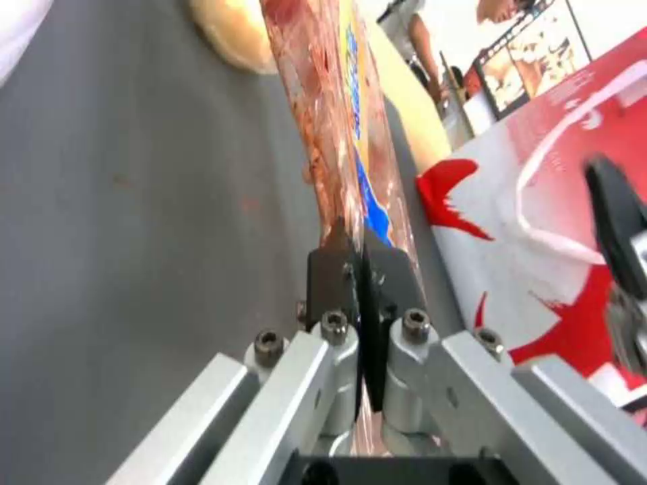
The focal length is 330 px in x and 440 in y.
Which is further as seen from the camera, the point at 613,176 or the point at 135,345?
the point at 613,176

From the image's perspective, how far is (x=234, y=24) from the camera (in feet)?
0.735

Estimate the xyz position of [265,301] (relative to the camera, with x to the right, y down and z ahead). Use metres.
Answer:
(-0.035, 0.026, 0.196)

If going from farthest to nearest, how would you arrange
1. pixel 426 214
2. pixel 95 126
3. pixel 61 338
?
pixel 426 214, pixel 95 126, pixel 61 338

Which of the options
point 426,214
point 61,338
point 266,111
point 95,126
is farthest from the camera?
point 426,214

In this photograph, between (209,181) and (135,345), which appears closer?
(135,345)

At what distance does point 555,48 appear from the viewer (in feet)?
4.451

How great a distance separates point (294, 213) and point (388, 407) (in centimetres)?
16.1

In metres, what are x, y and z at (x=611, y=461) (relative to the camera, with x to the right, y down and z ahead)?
(0.057, 0.032, 0.065)

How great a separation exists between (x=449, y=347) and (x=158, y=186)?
0.509 ft

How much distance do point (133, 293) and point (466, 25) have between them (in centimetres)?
216.8

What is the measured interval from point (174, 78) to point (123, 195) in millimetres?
79

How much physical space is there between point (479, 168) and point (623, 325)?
24.7cm

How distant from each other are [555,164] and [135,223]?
0.381 meters

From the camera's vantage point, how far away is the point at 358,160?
5.68 inches

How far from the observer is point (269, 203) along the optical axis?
0.764 ft

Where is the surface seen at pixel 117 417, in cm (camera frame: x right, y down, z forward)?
(-7.9, 5.0, 12.3)

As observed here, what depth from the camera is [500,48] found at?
4.486ft

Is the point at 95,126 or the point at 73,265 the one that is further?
the point at 95,126

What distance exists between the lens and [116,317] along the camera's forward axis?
0.446 ft

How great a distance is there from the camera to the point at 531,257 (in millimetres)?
345

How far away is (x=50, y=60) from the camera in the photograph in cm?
15.5

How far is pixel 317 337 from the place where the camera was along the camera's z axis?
95 mm
